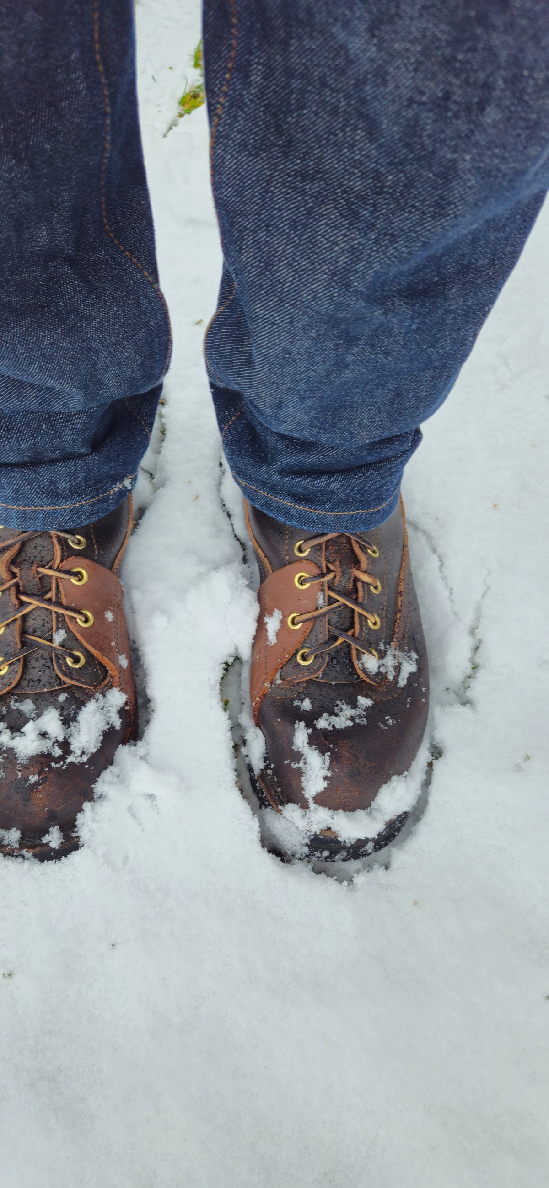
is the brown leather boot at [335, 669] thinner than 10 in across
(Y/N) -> Y
